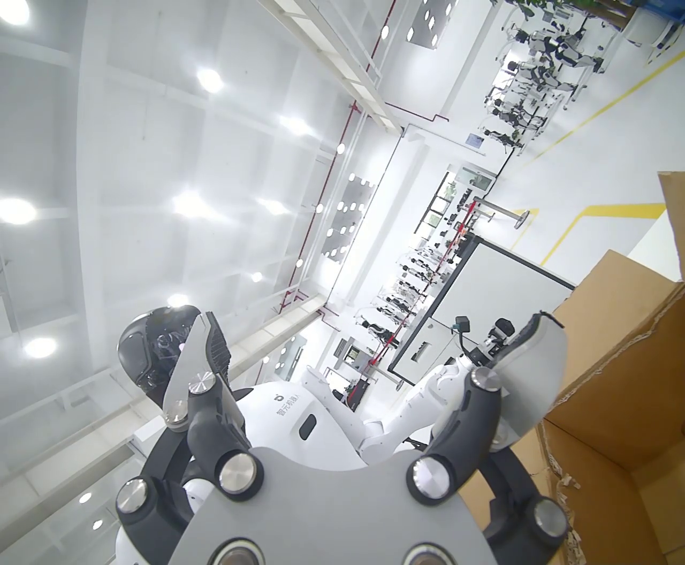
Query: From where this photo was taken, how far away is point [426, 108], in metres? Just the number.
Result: 4.791
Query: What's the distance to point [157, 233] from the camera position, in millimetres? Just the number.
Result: 2885
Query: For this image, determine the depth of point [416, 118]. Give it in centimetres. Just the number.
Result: 492.3
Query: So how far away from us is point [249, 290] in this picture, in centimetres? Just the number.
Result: 456.7
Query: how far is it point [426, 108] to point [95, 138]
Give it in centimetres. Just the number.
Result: 483.8
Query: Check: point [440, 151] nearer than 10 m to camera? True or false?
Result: true
